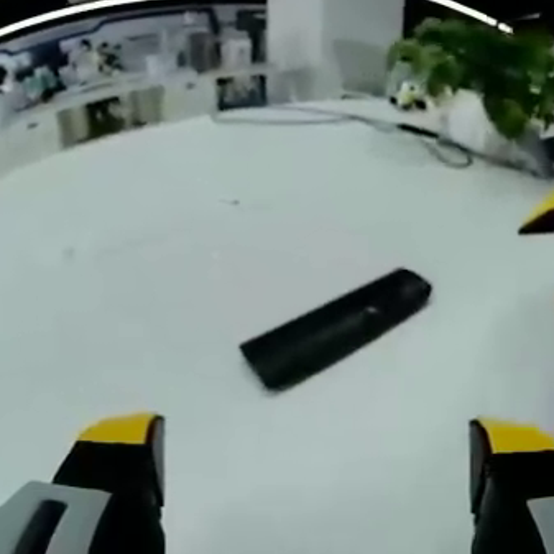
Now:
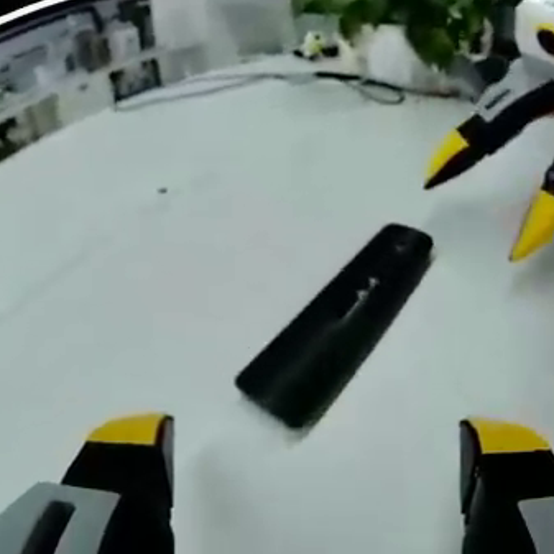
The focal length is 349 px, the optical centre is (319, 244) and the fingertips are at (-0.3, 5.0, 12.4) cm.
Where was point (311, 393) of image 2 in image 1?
[299, 368]
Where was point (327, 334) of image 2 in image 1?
[330, 332]
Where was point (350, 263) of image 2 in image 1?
[361, 289]
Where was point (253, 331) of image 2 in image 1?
[271, 319]
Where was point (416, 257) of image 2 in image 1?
[419, 297]
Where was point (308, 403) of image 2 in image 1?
[292, 373]
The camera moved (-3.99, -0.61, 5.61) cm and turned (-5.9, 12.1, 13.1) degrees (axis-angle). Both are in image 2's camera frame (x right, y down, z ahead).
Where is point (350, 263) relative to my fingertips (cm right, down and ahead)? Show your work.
Same point in image 1: (361, 289)
Lens distortion: small
Without the rotation = (361, 289) rotated by (5.9, -12.1, -13.1) degrees = (292, 251)
Shift in x = 292 − 350 = -58 px
Pixels from centre = 292 − 319 = -27 px
Depth = (focal length × move right − pixels from centre × move ahead) / shift = (349 × (-3.99) − (-27) × 5.61) / (-58) = (-1392.51 − (-151.47)) / (-58) = -1241.04 / (-58) = 21.4 cm
Right of the camera = (x − centre x) × depth / focal length = (350 − 319) × 21.4 / 349 = 1.9 cm
Down from the camera = (y − centre y) × depth / focal length = (263 − 244) × 21.4 / 349 = 1.2 cm
From the fingertips = (right, down, depth) − fingertips = (1.9, 1.2, 21.4) − (-0.3, 5.0, 12.4) = (2.2, -3.8, 9.0) cm
Would the fingertips close on that exact spot? no
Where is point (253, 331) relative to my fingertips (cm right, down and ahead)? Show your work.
Same point in image 1: (271, 319)
Lens distortion: small
Without the rotation = (271, 319) rotated by (5.9, -12.1, -13.1) degrees = (210, 303)
Shift in x = 210 − 253 = -43 px
Pixels from centre = 210 − 319 = -109 px
Depth = (focal length × move right − pixels from centre × move ahead) / shift = (349 × (-3.99) − (-109) × 5.61) / (-43) = (-1392.51 − (-611.49)) / (-43) = -781.02 / (-43) = 18.2 cm
Right of the camera = (x − centre x) × depth / focal length = (253 − 319) × 18.2 / 349 = -3.4 cm
Down from the camera = (y − centre y) × depth / focal length = (331 − 244) × 18.2 / 349 = 4.5 cm
From the fingertips = (right, down, depth) − fingertips = (-3.4, 4.5, 18.2) − (-0.3, 5.0, 12.4) = (-3.1, -0.5, 5.8) cm
Would the fingertips close on that exact spot? no
